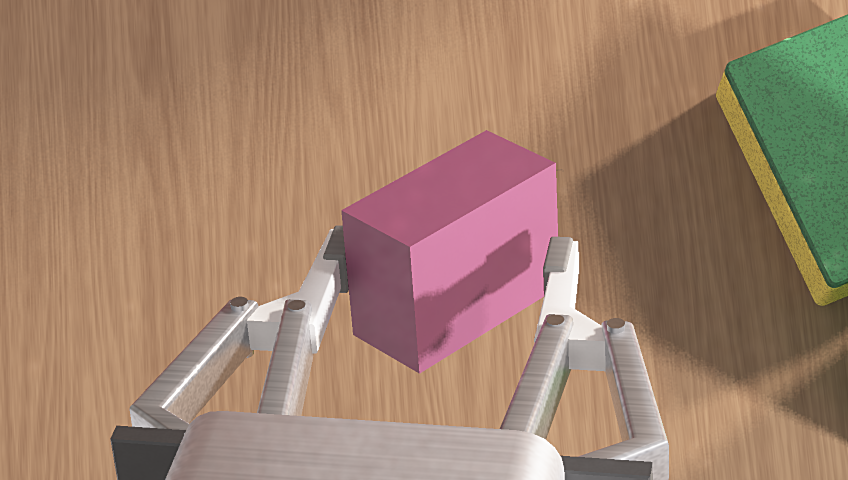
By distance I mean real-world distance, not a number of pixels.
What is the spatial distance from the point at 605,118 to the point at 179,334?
19.8 centimetres

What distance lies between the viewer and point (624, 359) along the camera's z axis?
0.563 metres

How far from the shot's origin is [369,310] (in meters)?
0.612

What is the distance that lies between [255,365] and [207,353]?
14.61 inches

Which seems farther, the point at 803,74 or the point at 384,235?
the point at 803,74

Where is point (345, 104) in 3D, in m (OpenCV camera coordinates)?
(-0.033, -0.057, 0.976)

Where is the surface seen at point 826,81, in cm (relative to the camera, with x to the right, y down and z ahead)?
(16.3, -6.4, 94.2)

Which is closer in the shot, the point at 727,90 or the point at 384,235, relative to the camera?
the point at 384,235

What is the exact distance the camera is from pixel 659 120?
38.38 inches

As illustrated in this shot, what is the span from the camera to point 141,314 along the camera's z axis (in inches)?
37.45

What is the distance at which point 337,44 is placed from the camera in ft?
3.227

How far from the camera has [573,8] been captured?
3.243ft

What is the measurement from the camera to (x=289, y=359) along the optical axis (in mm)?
569

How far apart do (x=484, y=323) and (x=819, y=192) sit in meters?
0.344

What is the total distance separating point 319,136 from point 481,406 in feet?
0.435

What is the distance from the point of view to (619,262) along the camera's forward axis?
3.143 feet

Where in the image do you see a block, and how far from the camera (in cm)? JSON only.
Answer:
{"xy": [450, 249], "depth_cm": 59.7}
